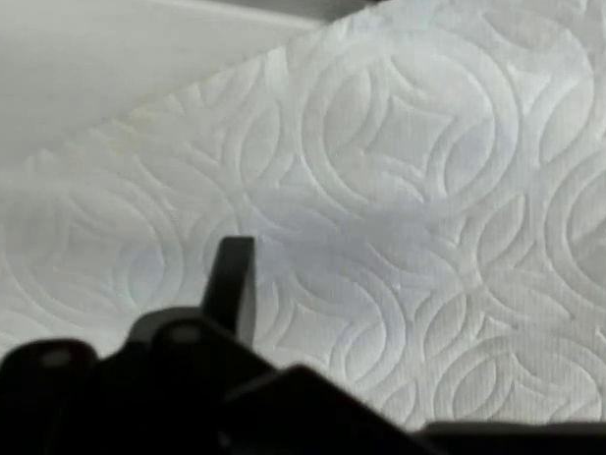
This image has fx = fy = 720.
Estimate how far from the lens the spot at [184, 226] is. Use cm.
roughly 22.9 cm
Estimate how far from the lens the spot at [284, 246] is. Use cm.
roughly 22.6 cm
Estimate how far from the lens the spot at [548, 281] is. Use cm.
roughly 21.9 cm
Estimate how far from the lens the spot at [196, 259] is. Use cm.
roughly 23.4 cm
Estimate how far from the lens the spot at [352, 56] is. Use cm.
roughly 19.7 cm
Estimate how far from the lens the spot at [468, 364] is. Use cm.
roughly 23.4 cm
